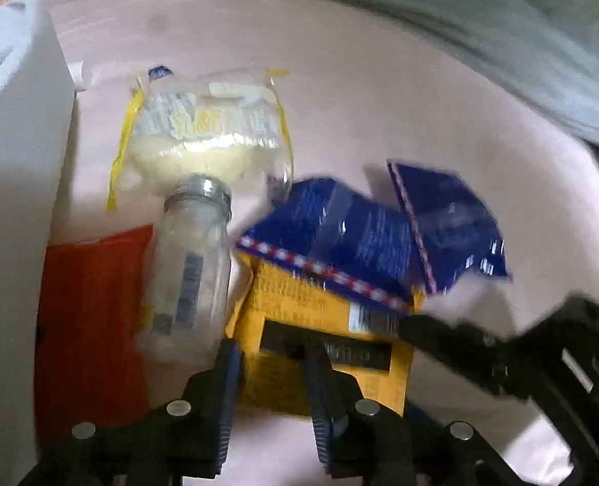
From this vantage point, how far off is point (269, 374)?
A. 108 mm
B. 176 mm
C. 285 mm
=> A
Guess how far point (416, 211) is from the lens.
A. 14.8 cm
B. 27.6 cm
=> A
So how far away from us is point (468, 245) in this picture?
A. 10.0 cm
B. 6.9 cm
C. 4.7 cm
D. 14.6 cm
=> D
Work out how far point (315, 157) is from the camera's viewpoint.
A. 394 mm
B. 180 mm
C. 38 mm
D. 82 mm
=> B
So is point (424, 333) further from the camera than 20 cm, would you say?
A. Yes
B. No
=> B
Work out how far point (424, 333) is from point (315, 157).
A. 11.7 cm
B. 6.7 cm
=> A
